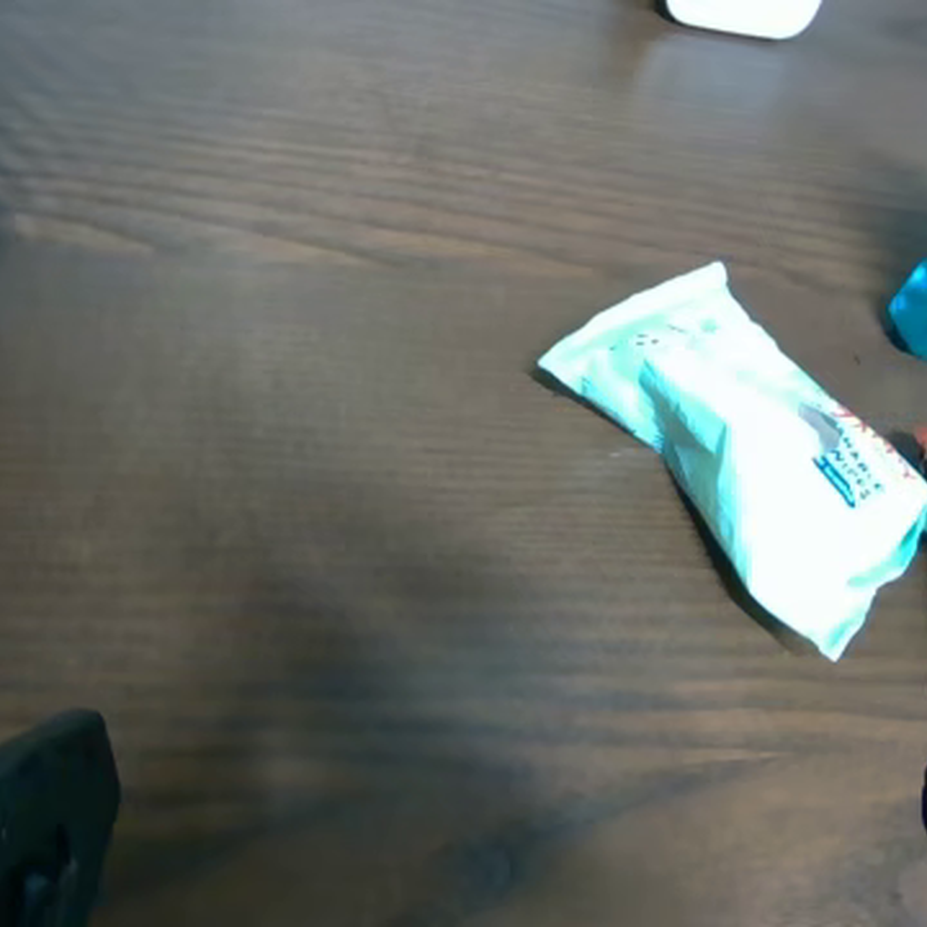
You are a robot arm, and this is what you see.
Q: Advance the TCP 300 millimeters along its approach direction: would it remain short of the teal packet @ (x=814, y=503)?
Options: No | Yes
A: No
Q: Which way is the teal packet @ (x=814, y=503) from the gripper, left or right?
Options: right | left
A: right
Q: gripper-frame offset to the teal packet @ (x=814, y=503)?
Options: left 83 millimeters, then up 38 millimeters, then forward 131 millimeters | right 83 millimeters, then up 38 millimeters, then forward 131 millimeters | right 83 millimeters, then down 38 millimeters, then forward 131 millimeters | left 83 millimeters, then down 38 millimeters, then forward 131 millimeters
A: right 83 millimeters, then down 38 millimeters, then forward 131 millimeters
